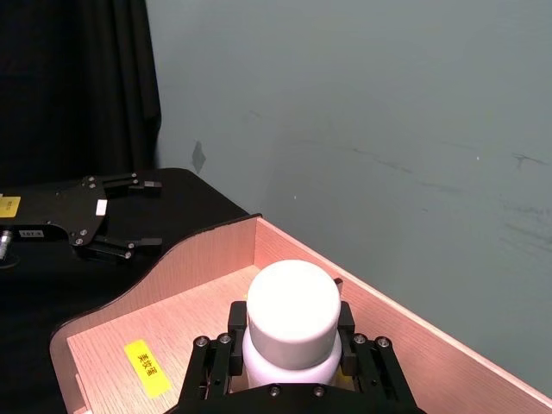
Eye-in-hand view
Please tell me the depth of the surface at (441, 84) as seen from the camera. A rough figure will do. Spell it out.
Thirty-two centimetres.
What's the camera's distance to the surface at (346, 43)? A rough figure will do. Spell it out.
Forty centimetres.
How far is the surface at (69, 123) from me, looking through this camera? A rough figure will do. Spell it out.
Eighty-four centimetres.
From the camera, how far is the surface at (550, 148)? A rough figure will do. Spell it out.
Twenty-six centimetres.
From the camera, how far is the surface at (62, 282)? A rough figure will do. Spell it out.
Forty-two centimetres.
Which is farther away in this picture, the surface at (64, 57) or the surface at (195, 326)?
The surface at (64, 57).
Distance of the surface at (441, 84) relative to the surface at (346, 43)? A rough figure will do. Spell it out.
Thirteen centimetres.
